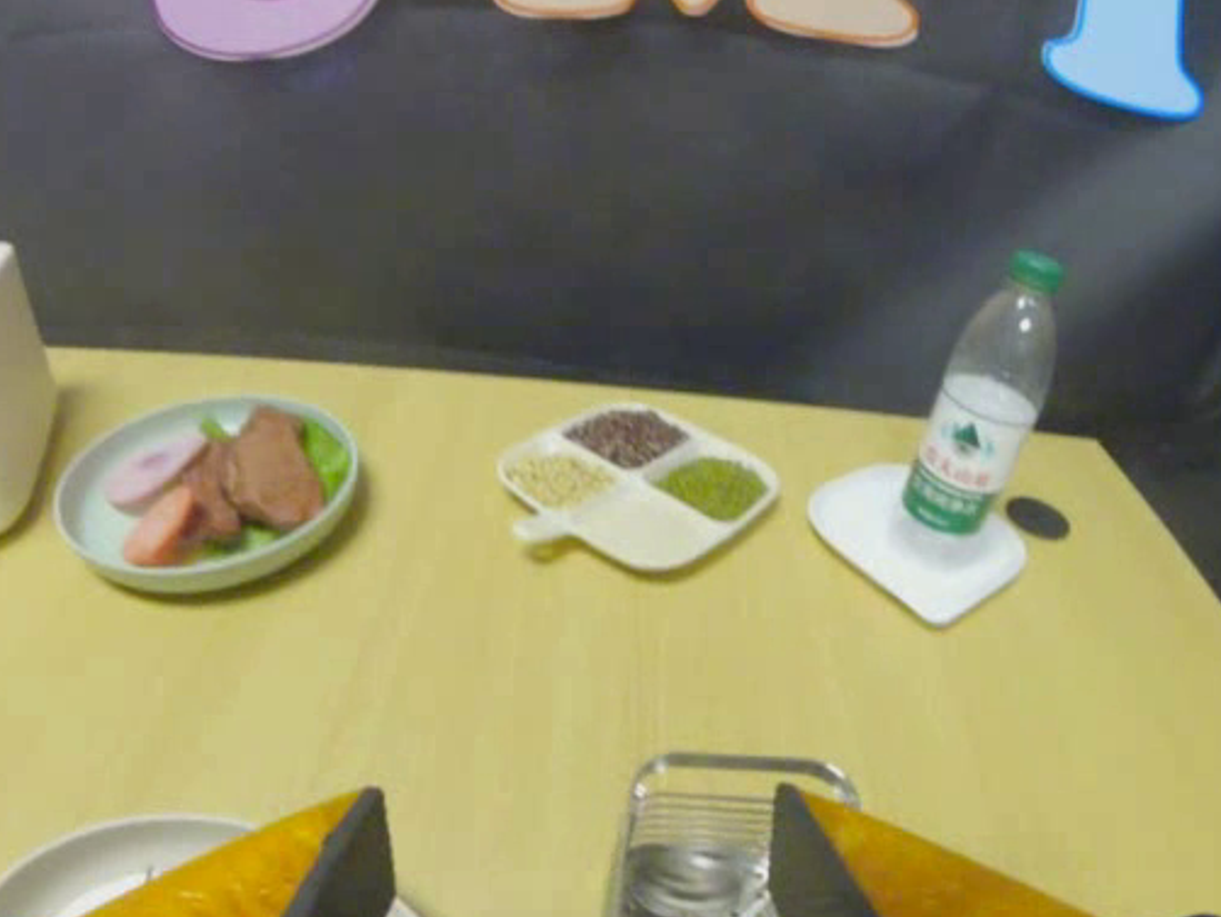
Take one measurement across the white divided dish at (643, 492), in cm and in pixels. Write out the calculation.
Physical size ≈ 18.1 cm
Edge pixels: (506, 452), (757, 521)
Size in pixels = √((757 − 506)² + (521 − 452)²) = 260 px
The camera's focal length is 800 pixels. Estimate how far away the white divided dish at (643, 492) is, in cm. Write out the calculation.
Depth = focal length × physical size ÷ size in pixels = 800 × 18.1 ÷ 260 = 55.7 cm
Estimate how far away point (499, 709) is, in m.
0.378
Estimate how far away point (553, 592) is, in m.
0.458
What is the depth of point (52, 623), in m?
0.387
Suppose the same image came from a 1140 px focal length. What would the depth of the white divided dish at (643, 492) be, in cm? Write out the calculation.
Depth = focal length × physical size ÷ size in pixels = 1140 × 18.1 ÷ 260 = 79.4 cm
